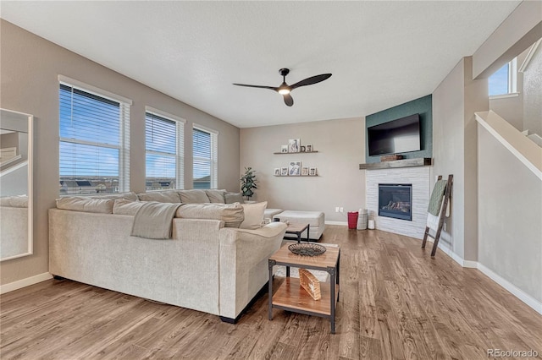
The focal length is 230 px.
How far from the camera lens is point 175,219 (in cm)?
190

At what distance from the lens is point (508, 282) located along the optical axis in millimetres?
2270

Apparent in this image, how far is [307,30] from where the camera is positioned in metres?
2.31

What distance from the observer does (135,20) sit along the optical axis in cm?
219

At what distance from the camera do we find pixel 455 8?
2053 millimetres

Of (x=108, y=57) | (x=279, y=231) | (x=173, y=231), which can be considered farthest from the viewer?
(x=108, y=57)

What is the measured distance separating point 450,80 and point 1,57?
17.5 ft

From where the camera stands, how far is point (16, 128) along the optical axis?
2303mm

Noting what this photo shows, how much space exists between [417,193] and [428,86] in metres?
1.90

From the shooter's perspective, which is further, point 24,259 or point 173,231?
point 24,259

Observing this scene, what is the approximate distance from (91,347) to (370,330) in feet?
6.32

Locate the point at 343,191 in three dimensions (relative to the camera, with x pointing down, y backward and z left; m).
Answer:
(0.28, -5.61, -1.80)

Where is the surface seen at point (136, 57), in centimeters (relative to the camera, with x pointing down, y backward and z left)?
(-155, -287, 170)

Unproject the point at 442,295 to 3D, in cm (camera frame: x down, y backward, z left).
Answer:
(111, -217, -164)

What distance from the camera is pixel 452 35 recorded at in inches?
95.9

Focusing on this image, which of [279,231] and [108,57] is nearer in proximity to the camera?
[279,231]

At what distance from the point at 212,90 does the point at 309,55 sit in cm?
182

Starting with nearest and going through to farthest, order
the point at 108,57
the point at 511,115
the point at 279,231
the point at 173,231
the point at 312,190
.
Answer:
the point at 173,231, the point at 279,231, the point at 108,57, the point at 511,115, the point at 312,190

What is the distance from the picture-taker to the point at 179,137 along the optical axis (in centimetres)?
450

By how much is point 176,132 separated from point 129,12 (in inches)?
98.6

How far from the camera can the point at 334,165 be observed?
5.70 metres

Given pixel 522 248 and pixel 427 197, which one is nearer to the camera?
pixel 522 248

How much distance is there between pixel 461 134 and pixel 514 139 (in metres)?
0.65
